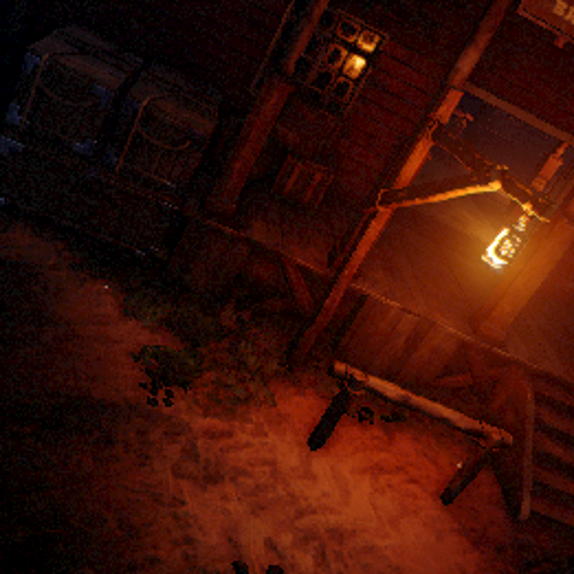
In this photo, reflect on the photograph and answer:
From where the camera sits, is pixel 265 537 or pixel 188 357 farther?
pixel 188 357

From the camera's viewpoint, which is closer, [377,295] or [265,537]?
[265,537]

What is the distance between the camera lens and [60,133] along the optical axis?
298 inches

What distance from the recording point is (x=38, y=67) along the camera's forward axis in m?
7.17

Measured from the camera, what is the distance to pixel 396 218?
11395 millimetres

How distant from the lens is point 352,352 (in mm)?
8575

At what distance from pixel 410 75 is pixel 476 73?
3.00ft

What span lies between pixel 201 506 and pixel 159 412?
1039 millimetres

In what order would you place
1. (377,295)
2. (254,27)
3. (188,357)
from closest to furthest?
(188,357) < (377,295) < (254,27)

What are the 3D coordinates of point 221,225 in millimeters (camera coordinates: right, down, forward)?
(-745, -688, 7747)

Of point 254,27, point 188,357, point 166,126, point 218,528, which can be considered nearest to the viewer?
point 218,528

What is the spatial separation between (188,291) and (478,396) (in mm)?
3896

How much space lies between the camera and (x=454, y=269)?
34.3 feet

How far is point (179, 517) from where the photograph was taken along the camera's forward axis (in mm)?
5273

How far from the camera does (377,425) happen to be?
778 centimetres

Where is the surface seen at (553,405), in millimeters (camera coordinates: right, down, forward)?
(3432, 1534, 9333)

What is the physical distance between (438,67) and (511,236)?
487 cm

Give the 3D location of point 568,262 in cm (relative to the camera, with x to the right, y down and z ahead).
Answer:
(441, -39, 1135)

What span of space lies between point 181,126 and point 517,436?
5.07 meters

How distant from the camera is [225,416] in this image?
6.57m

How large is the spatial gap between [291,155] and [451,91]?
3084 millimetres

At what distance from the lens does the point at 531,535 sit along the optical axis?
742cm
